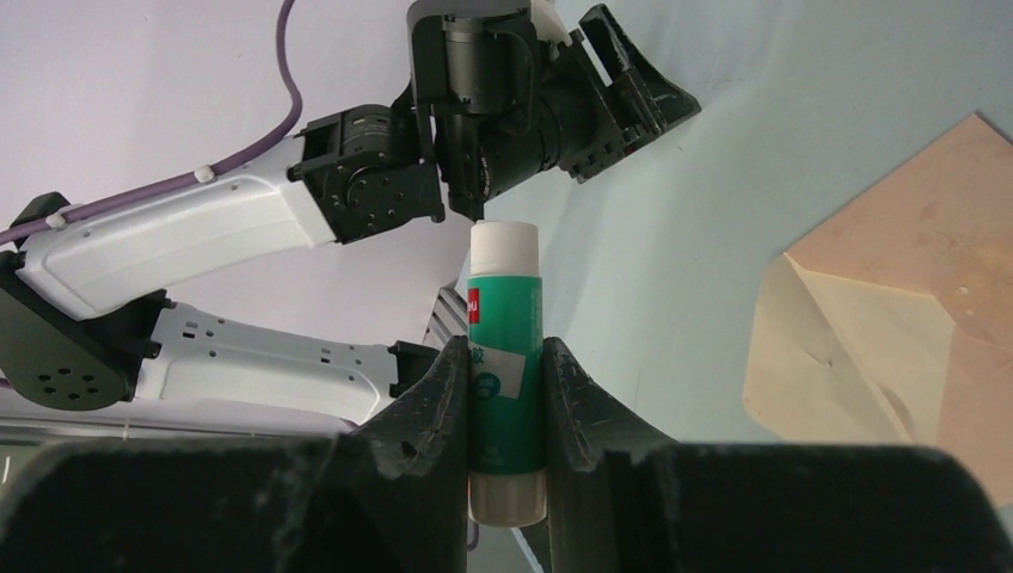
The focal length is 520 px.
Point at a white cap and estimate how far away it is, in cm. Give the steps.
Location: (504, 241)
Edge pixels: (471, 249), (538, 249)
Size in pixels = 538 - 471 = 67 px
True size ≈ 1.7 cm
Depth = focal length × true size / size in pixels = 520 × 1.7 / 67 = 13.2 cm
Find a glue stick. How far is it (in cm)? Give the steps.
Location: (504, 283)
Edge pixels: (502, 222), (508, 525)
Size in pixels = √((508 - 502)² + (525 - 222)²) = 303 px
True size ≈ 7.0 cm
Depth = focal length × true size / size in pixels = 520 × 7.0 / 303 = 12.0 cm
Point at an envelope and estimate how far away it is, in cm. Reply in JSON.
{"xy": [880, 367], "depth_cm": 26.4}
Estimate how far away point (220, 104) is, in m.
0.624
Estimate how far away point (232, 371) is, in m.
0.394
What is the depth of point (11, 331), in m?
0.302
